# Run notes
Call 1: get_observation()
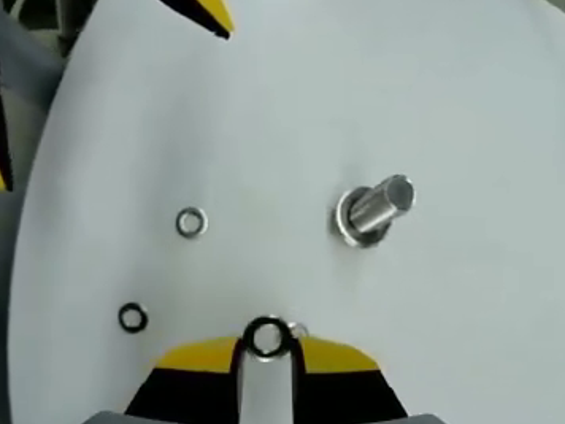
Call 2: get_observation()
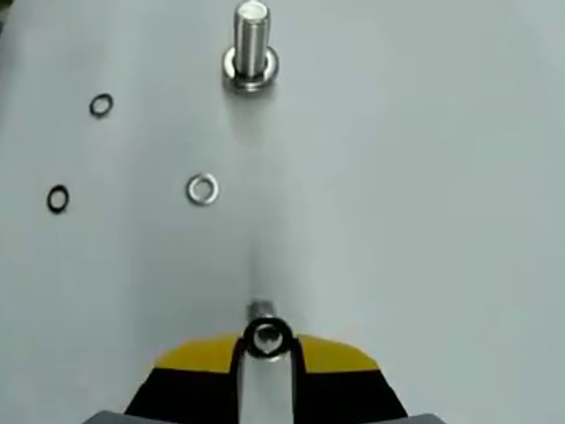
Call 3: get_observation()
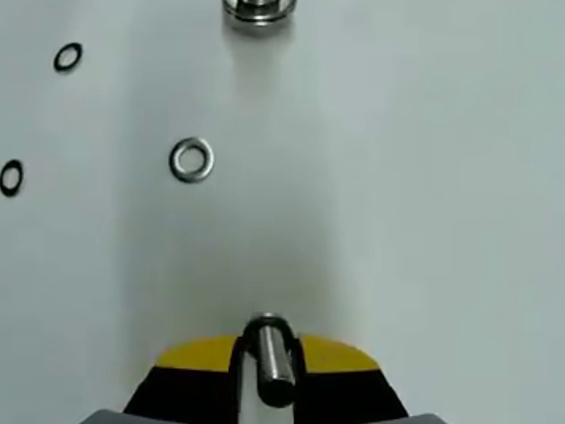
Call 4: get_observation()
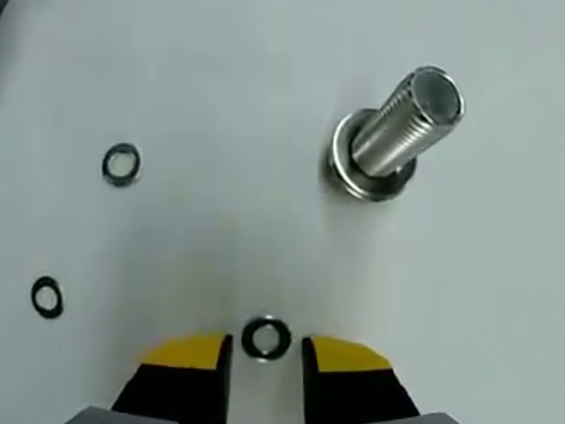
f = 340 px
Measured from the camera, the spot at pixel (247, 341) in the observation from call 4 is 4.9 inches away.
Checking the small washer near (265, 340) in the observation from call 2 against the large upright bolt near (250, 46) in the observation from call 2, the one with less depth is the small washer.
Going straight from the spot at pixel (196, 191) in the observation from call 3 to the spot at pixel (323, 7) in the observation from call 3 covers 4.4 inches.
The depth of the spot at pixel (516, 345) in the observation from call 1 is 8.2 inches.
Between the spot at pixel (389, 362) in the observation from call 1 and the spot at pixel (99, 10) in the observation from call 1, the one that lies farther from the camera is the spot at pixel (99, 10) in the observation from call 1.
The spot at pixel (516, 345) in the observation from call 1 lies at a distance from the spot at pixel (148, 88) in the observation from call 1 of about 13.7 inches.
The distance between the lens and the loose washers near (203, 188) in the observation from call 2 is 7.6 inches.
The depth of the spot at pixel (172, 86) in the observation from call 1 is 8.7 inches.
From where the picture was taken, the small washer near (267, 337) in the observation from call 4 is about 5.0 inches away.
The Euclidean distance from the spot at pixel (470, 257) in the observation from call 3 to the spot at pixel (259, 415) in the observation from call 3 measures 4.6 inches.
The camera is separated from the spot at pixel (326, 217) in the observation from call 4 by 5.3 inches.
